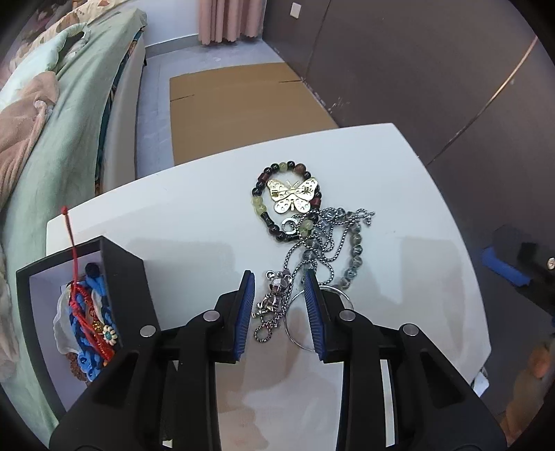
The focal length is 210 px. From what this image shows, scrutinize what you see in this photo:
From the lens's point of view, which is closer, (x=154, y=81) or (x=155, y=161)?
(x=155, y=161)

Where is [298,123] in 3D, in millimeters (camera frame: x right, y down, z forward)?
(86, -419, 834)

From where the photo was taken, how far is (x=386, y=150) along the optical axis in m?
0.220

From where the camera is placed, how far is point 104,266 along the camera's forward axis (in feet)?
0.263

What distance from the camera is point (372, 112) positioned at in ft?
2.157

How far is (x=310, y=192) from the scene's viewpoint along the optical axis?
7.03 inches

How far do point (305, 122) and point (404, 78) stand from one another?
18.60 inches

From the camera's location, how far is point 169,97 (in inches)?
31.85

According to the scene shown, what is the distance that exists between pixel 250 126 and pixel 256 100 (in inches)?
7.21

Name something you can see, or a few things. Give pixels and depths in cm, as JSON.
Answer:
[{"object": "counter", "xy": [194, 222], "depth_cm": 15.9}, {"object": "box", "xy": [125, 278], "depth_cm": 10.0}, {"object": "bear pendant", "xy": [274, 295], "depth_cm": 14.8}]

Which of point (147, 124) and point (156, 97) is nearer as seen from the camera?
point (147, 124)

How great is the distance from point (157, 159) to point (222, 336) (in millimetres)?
798

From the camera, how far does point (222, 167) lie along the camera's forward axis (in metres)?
0.180

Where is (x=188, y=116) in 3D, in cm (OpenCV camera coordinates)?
(-38.4, -45.2, 77.3)

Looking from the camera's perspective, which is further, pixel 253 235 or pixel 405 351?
pixel 253 235

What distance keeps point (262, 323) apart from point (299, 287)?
3.9 centimetres

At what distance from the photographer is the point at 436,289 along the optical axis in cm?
16.9

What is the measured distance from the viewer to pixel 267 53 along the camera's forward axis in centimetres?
107.8
